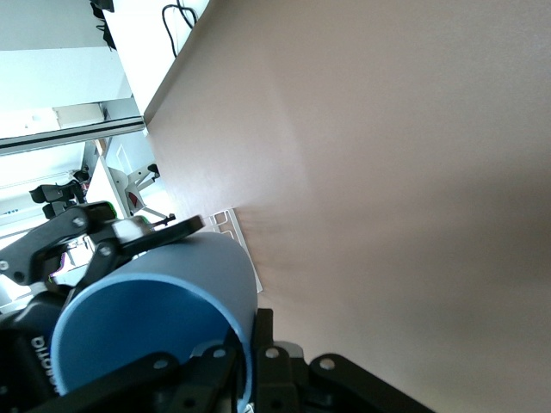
Quick one: the point at 526,250 or the point at 154,149, which is farther out from the camera?
=> the point at 154,149
Distance of the point at 186,141 from the lens? No need to be exact. Write numbers in words.
=> nine hundred sixty millimetres
What's the range from the camera to the point at 527,75? No need to be exact. Write numbers in words.
=> three hundred four millimetres
Pick the nearer of the point at 403,205 and the point at 172,151.
=> the point at 403,205
What's the depth of the point at 26,149 in this frame? No need to be exact. Write numbers in words.
=> one thousand twenty-six millimetres
